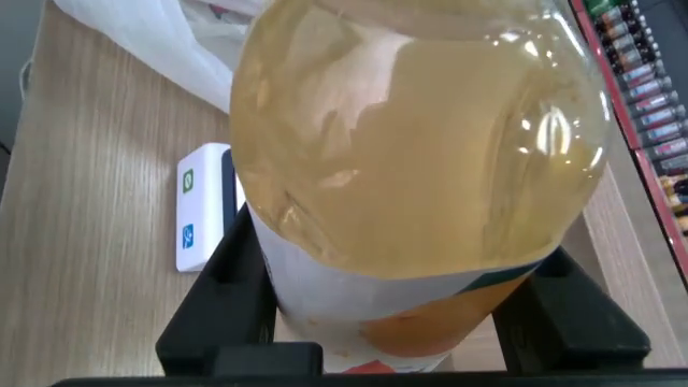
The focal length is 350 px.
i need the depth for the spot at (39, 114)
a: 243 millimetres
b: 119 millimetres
a
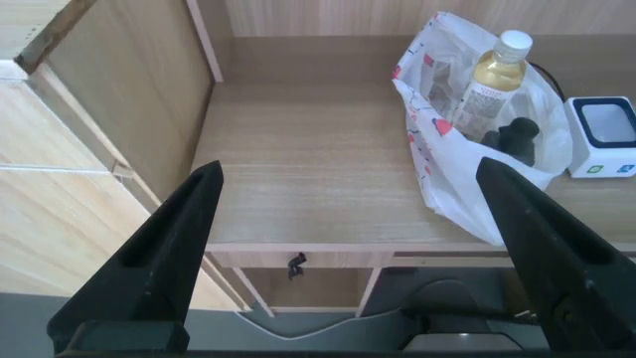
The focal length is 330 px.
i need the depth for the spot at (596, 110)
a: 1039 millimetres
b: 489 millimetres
b
